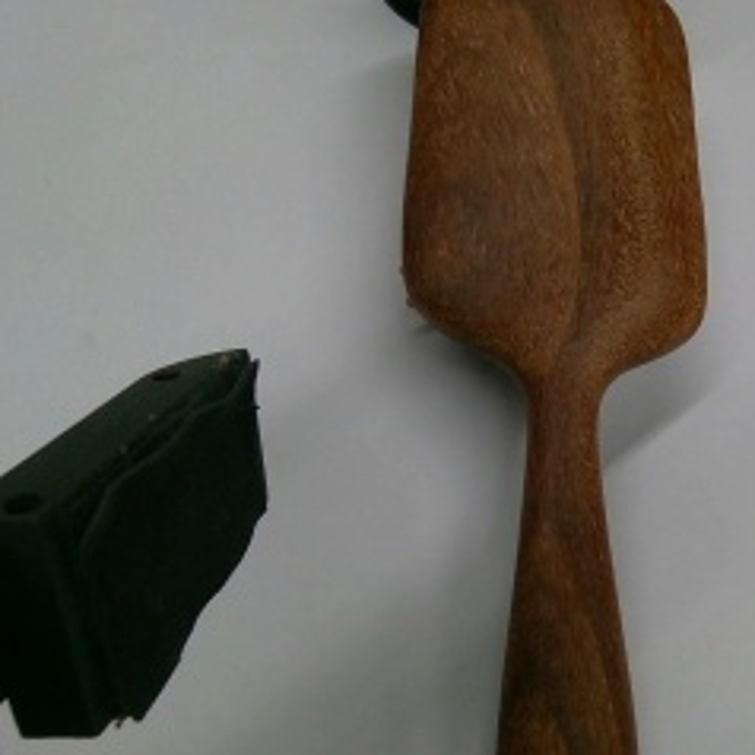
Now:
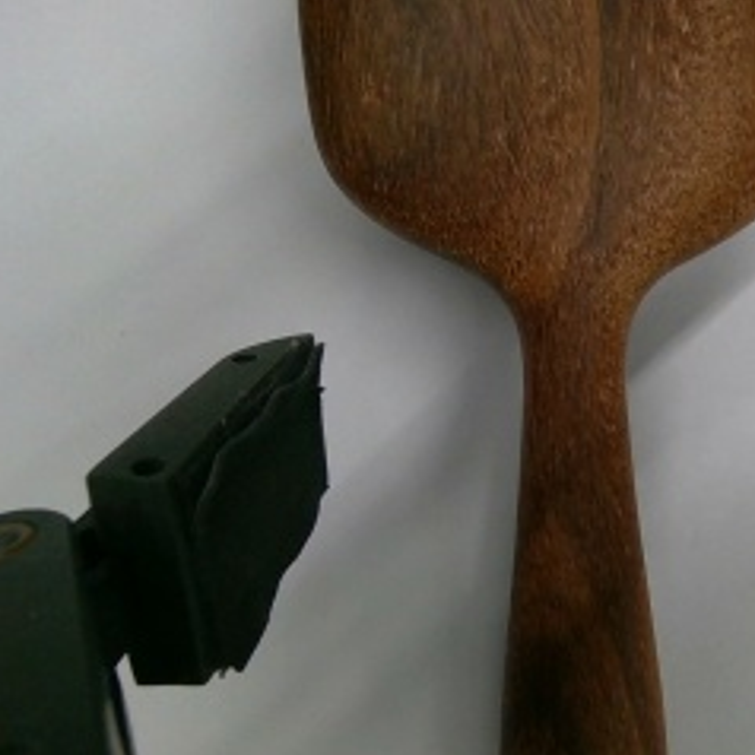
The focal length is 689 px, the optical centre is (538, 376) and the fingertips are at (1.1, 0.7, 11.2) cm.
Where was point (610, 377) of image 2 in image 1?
[588, 428]
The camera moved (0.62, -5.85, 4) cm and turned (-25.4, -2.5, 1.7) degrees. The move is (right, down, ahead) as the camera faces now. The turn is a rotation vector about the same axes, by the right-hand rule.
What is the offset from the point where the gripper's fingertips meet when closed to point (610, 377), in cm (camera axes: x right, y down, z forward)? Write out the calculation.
Same point in image 1: (588, 428)
Lens distortion: small
With the camera's turn undone = (588, 428) rotated by (25.4, 2.5, -1.7) degrees = (620, 108)
Shift in y = 108 − 377 = -269 px
Pixels from centre = 108 − 376 = -268 px
Depth = (focal length × move down − pixels from centre × move ahead) ÷ shift = (689 × (-5.85) − (-268) × 4) ÷ (-269) = (-4030.65 − (-1072)) ÷ (-269) = -2958.65 ÷ (-269) = 11.0 cm
Right of the camera = (x − centre x) × depth ÷ focal length = (610 − 538) × 11.0 ÷ 689 = 1.1 cm
Down from the camera = (y − centre y) × depth ÷ focal length = (377 − 376) × 11.0 ÷ 689 = 0.0 cm
From the fingertips = (right, down, depth) − fingertips = (1.1, 0.0, 11.0) − (1.1, 0.7, 11.2) = (0.0, -0.7, -0.2) cm
Would closing now pinch that exact spot? yes
